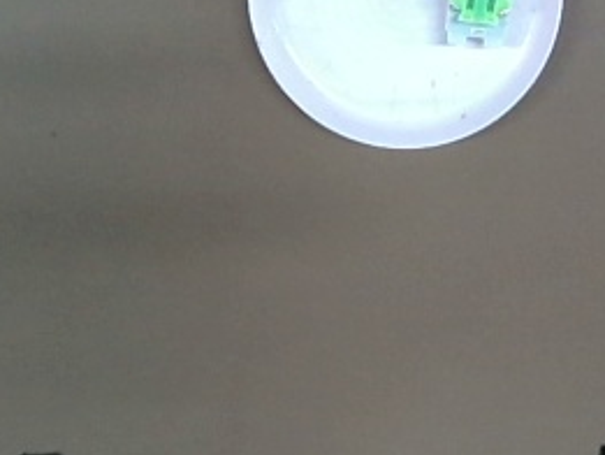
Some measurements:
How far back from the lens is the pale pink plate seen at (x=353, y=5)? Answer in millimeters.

approx. 533 millimeters

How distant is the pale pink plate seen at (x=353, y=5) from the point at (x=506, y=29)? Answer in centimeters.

approx. 9.3 centimeters

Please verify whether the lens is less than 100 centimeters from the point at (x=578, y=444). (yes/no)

yes

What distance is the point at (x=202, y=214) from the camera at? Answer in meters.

approx. 0.592 meters

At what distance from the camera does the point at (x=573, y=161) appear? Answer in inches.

approx. 21.8 inches

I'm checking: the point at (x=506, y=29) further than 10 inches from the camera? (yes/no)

yes

